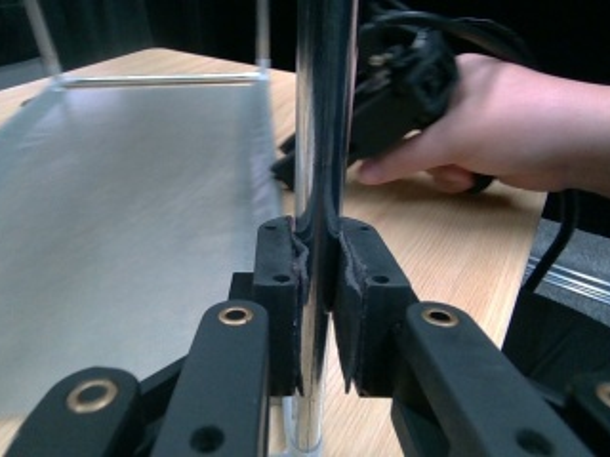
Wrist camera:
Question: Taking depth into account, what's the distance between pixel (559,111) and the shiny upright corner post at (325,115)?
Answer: 22.0 centimetres

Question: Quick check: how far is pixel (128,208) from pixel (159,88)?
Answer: 27.2 centimetres

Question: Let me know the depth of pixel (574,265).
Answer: 127.0 centimetres

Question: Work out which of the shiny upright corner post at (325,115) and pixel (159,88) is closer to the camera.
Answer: the shiny upright corner post at (325,115)

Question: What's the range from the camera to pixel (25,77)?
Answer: 150.1 centimetres

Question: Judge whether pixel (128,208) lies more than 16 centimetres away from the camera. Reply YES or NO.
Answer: YES

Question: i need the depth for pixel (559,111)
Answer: 24.4 centimetres

